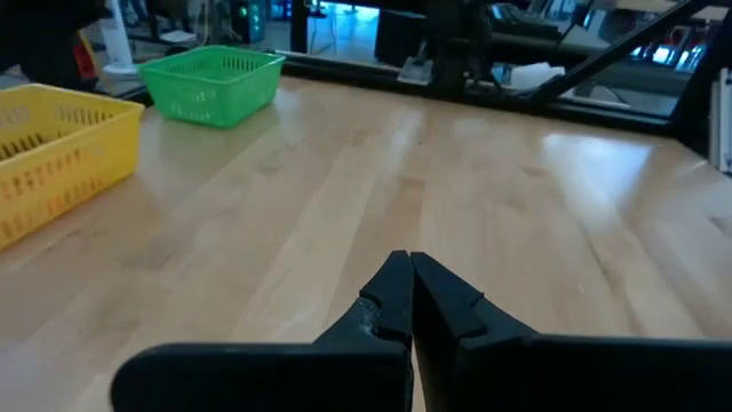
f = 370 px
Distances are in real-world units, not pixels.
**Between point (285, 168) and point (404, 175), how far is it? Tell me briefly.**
Looks like 11.6 centimeters.

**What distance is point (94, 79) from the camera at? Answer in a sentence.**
It's 268.9 centimeters away.

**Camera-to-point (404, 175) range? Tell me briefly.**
Around 37.1 centimeters.

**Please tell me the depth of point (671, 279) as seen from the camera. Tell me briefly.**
27.8 centimeters or so.

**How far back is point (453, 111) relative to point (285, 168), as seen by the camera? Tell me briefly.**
By about 20.2 centimeters.

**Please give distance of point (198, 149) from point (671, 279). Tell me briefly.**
About 42.6 centimeters, straight-line.

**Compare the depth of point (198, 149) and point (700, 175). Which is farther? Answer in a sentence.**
Point (700, 175) lies farther out.

